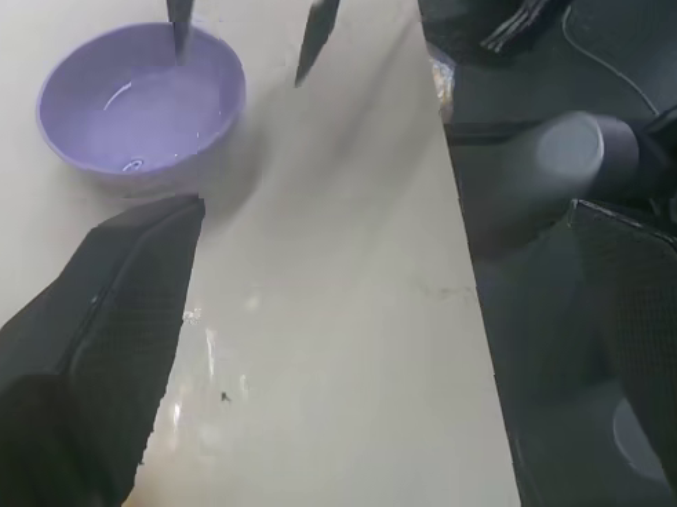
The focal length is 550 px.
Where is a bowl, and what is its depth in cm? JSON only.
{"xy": [123, 110], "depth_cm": 37.2}
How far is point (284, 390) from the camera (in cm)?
30.8
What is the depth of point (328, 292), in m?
0.341
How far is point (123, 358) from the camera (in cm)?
6.7
